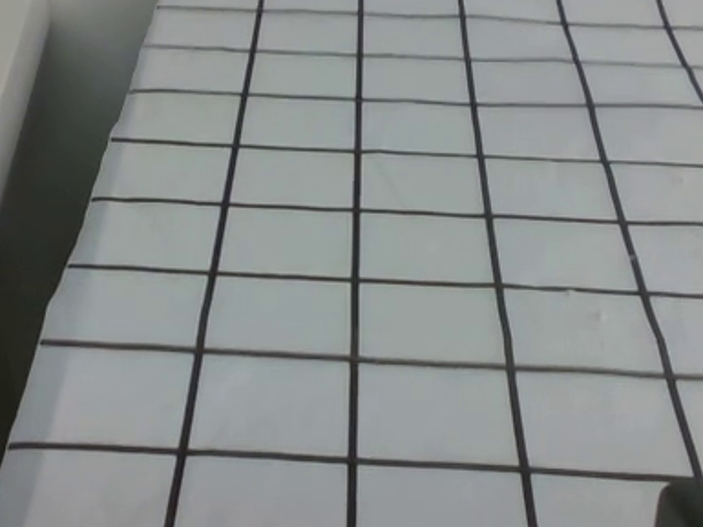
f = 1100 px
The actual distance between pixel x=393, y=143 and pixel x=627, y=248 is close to 4.2 inches.
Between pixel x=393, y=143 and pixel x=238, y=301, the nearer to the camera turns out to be pixel x=238, y=301.
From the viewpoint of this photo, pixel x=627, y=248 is 16.2 inches away.
